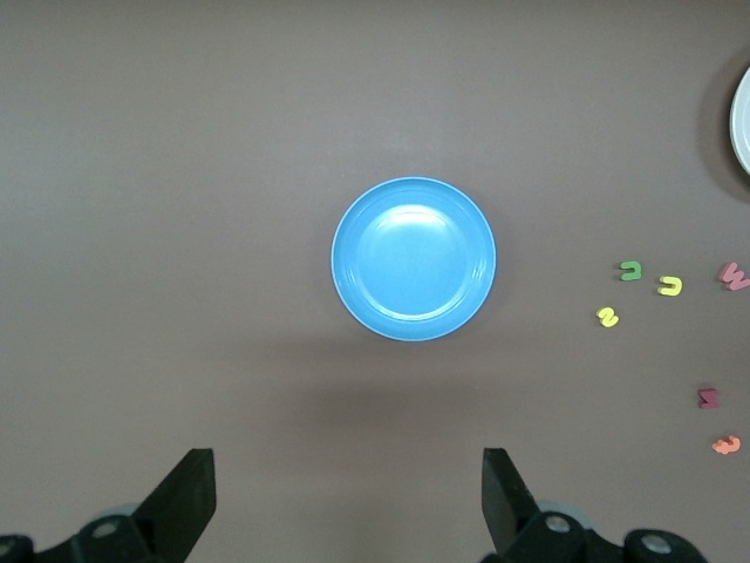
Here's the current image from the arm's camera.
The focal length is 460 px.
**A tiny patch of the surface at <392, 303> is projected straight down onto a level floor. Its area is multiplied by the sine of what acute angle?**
87 deg

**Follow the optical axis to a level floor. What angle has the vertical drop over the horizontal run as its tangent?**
84 deg

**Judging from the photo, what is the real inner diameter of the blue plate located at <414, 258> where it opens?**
18.4cm

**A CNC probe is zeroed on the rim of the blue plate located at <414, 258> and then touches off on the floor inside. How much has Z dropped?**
1.8cm

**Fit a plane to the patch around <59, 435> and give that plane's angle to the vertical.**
90 deg

